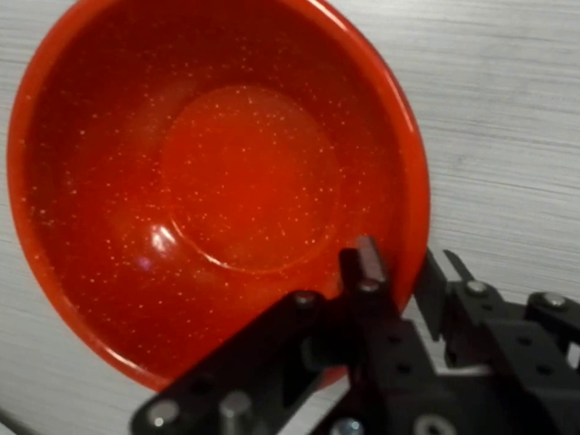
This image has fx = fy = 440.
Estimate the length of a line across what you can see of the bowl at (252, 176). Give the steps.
Physical span ≈ 15.4 cm
Edge pixels: (16, 229), (405, 99)
Span in pixels = √((405 - 16)² + (229 - 99)²) = 410 px
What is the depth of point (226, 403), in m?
0.084
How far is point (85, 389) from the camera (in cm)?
28.3
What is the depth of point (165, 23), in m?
0.160
